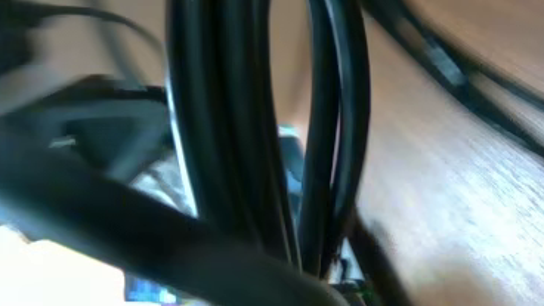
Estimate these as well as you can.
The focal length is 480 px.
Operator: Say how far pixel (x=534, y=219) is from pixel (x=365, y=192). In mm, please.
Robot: 272
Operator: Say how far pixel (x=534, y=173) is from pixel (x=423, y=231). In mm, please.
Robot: 149
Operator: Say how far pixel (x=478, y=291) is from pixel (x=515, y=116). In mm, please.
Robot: 131
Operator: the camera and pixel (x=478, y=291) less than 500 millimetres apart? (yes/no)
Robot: yes
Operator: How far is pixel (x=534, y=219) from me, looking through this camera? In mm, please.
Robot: 281
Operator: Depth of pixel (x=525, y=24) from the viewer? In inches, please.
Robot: 11.5
